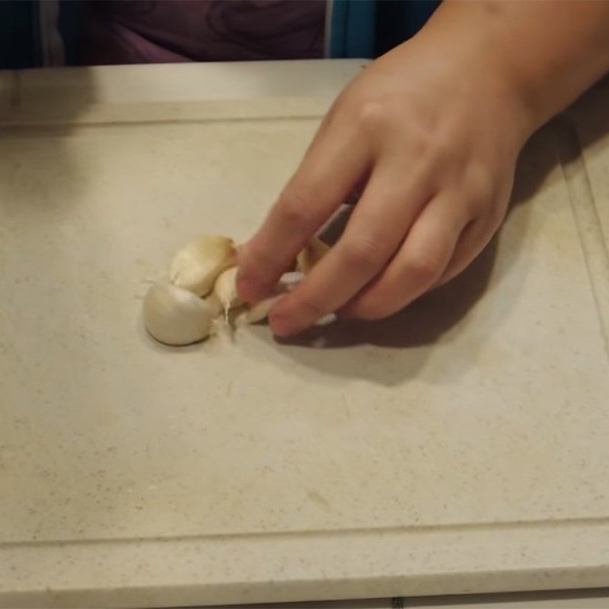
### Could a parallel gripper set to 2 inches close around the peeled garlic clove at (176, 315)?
yes

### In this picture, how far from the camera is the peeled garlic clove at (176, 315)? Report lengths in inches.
about 21.0 inches

